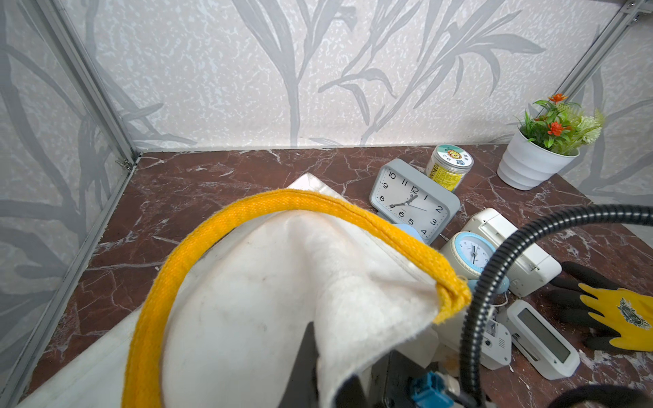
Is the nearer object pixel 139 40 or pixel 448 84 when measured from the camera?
pixel 139 40

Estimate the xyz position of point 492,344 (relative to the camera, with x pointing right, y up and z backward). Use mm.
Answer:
(228, -181, -311)

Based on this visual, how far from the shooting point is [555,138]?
504 mm

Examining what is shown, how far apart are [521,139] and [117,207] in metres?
0.870

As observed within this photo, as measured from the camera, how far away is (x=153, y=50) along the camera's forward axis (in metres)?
0.431

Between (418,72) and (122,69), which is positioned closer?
(122,69)

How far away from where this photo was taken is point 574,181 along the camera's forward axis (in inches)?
27.68

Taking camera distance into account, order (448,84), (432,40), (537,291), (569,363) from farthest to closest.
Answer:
(448,84) > (432,40) > (537,291) > (569,363)

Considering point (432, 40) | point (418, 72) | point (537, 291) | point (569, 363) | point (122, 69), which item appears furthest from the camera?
point (418, 72)

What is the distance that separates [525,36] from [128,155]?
3.285 feet

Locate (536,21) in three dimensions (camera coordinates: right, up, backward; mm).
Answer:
(514, 415, -556)

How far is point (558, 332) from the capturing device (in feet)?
1.200

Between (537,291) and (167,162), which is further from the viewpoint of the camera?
(167,162)

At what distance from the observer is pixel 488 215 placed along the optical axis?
0.424m

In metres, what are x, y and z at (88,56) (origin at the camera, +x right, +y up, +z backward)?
(-0.427, 0.248, -0.412)

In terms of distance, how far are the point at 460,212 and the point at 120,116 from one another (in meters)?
0.774

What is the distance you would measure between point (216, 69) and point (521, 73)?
801 millimetres

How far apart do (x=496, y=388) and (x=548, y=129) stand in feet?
1.683

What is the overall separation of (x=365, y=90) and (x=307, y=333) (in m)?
0.596

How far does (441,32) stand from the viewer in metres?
0.526

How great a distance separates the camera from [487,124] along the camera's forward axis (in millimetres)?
741

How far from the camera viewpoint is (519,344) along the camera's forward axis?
0.337m

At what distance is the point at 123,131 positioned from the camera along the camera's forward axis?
503mm
